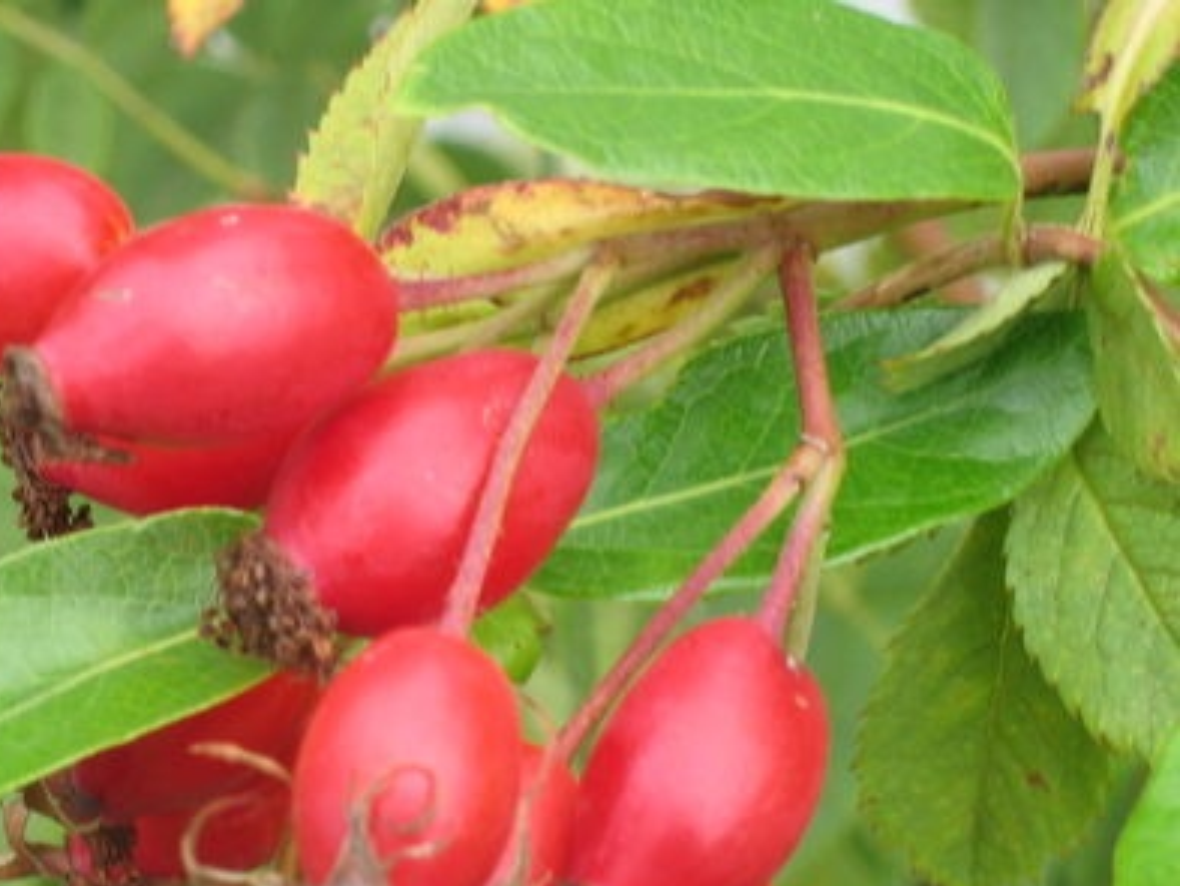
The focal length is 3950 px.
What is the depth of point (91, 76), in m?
0.317
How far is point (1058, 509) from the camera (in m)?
0.205
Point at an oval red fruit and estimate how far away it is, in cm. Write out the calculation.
Location: (214, 328)
Opposite edges: (7, 382), (391, 283)
Size in the image = sqrt((391 - 7)**2 + (382 - 283)**2) = 397 px
True size ~ 1.8 cm
Distance = focal length * true size / size in the image = 3950 * 1.8 / 397 = 17.9 cm
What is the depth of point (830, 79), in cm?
18.9
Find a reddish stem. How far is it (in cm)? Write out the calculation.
Location: (514, 449)
Opposite edges: (445, 629), (599, 259)
Size in the image = sqrt((599 - 445)**2 + (629 - 259)**2) = 401 px
True size ~ 1.8 cm
Distance = focal length * true size / size in the image = 3950 * 1.8 / 401 = 17.7 cm
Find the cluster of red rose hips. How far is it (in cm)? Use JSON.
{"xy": [349, 554], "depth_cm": 17.3}
